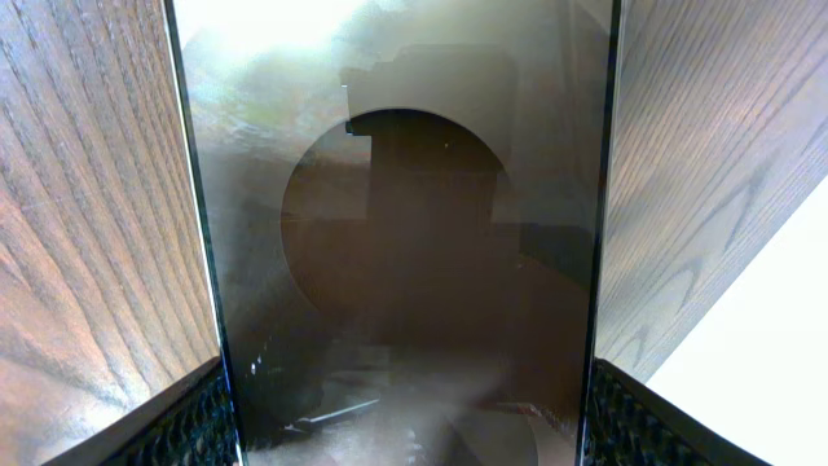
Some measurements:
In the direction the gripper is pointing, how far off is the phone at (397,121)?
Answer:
0.5 in
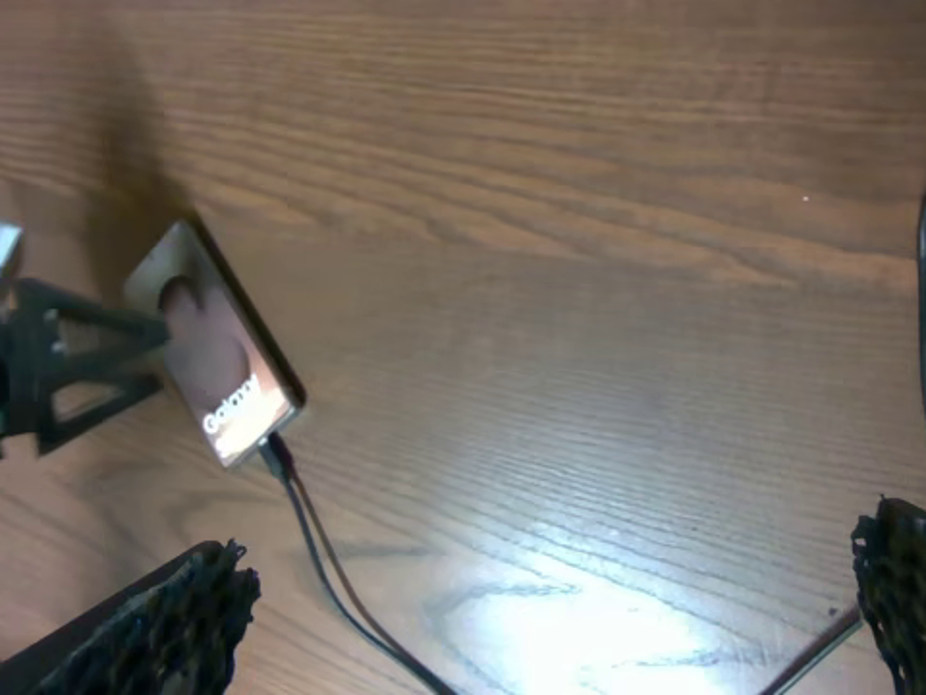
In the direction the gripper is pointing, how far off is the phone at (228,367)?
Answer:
11.6 in
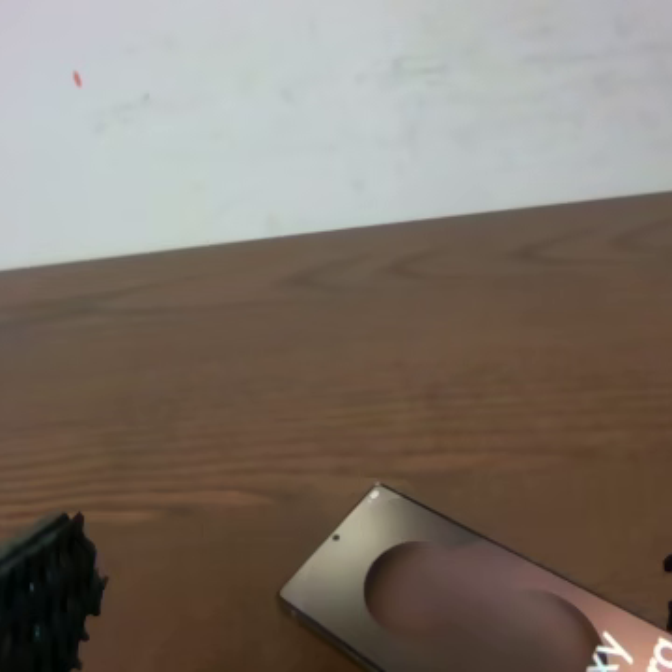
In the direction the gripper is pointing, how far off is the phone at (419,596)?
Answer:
4.5 in
